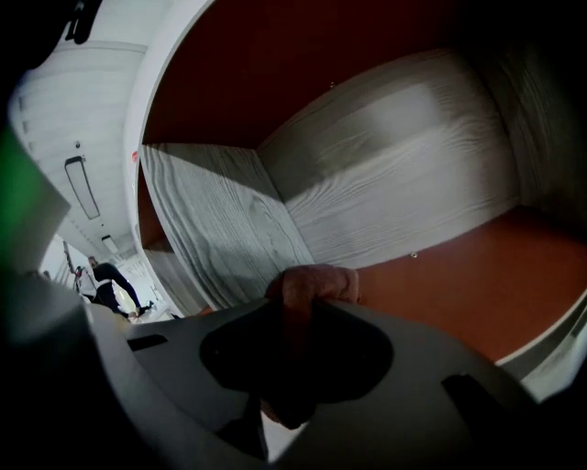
Estimate how far the spot at pixel <250, 269> lies from the spot at pixel <348, 182> in the physical scene. Answer in cm. Tell me briefly. -> Roughly 12.9 cm.
How far away from the viewer does the spot at pixel <348, 182> sit in cm? Tell me briefly. -> 13.8 cm.
Could you estimate how far the spot at pixel <390, 146> is from the camera in cm? Answer in a sentence. -> It's roughly 10.7 cm from the lens.
How far is the spot at pixel <250, 269> from me, looking through this camera in cm? Tell me briefly. -> 10.8 cm from the camera.
What is the depth value of the spot at pixel <287, 186> in cm? Tell me briefly. -> 17.0 cm.
How far does the spot at pixel <322, 120> lie from the point of view of this shot in cm? Tell me briefly. -> Approximately 12.2 cm.
For this image, determine the depth of the spot at pixel <293, 320>. Answer in cm. Answer in a sentence. -> The depth is 9.7 cm.
Tell me how far into the scene the spot at pixel <201, 173> sits, measured from the camera. Answer in cm. Answer in a sentence. -> The camera is 9.5 cm from the spot at pixel <201, 173>.
